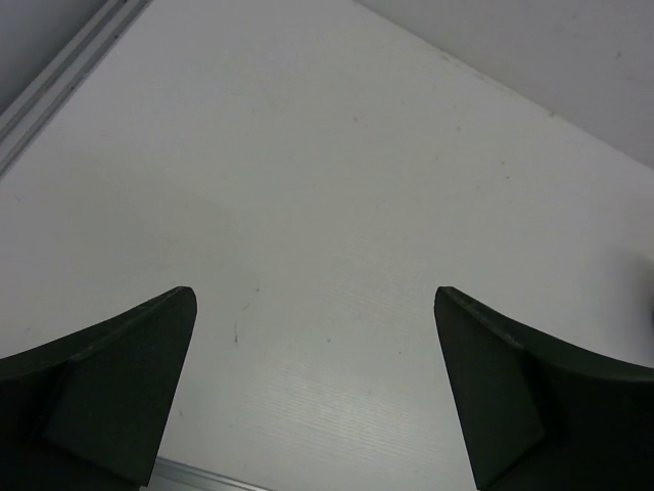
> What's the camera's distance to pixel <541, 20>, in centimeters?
~61.1 cm.
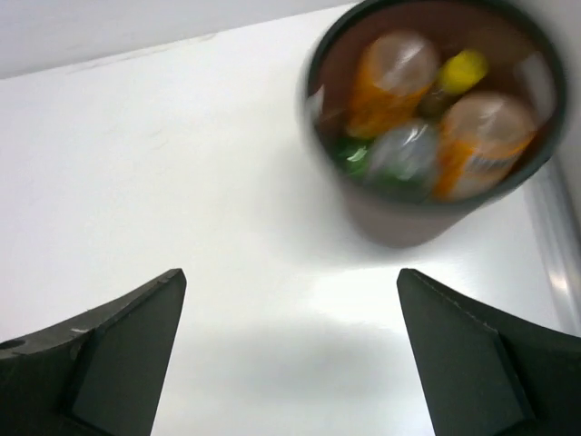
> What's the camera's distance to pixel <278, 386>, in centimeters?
~46.0 cm.
